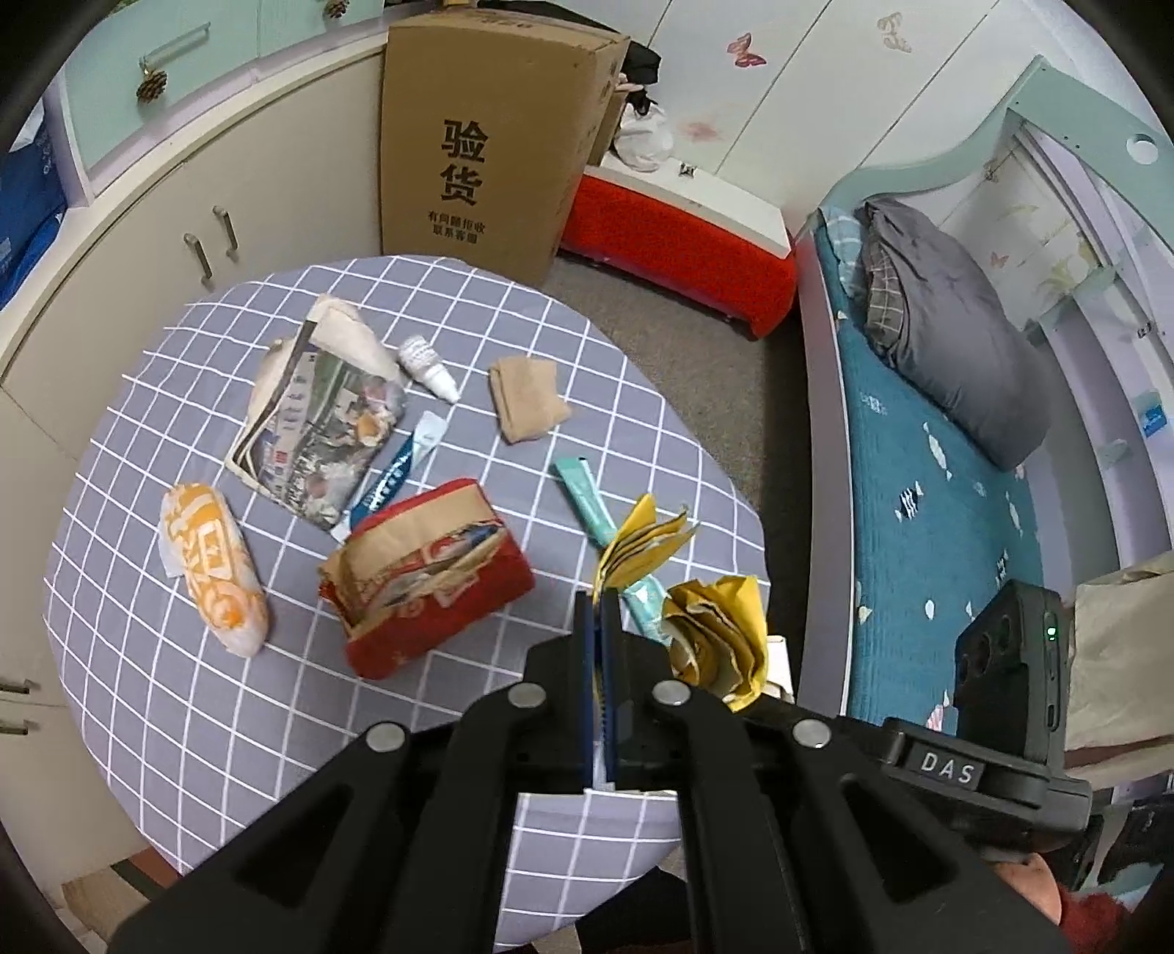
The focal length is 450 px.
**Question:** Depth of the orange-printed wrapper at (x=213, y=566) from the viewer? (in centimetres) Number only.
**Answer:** 18.5

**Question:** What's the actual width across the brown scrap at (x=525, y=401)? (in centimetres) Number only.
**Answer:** 4.9

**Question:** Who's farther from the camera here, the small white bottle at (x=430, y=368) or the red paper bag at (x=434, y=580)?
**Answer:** small white bottle

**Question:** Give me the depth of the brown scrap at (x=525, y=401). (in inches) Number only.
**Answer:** 12.2

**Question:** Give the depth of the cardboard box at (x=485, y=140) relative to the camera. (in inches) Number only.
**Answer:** 27.8

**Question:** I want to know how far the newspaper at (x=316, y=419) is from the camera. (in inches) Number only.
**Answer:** 10.3

